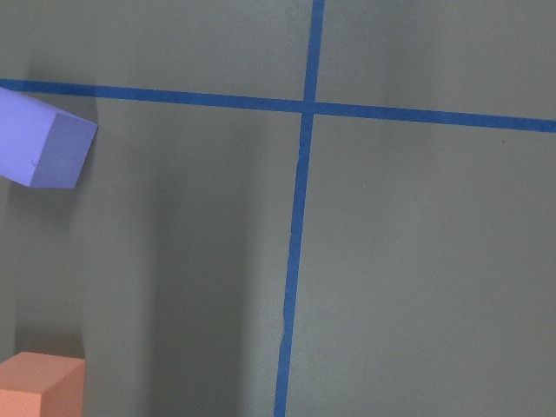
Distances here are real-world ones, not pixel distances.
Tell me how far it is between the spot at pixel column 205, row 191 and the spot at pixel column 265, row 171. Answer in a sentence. The estimated distance from the spot at pixel column 265, row 171 to the spot at pixel column 205, row 191 is 55 mm.
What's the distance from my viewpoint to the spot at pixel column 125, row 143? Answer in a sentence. Relative to the camera, the spot at pixel column 125, row 143 sits at a depth of 351 mm.
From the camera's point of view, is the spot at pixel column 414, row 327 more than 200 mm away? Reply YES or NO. YES
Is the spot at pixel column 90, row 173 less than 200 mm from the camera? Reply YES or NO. NO
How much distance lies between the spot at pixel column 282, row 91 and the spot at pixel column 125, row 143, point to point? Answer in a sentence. The direct distance between the spot at pixel column 282, row 91 and the spot at pixel column 125, row 143 works out to 144 mm.
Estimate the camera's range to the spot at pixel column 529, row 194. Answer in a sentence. The camera is separated from the spot at pixel column 529, row 194 by 333 mm.
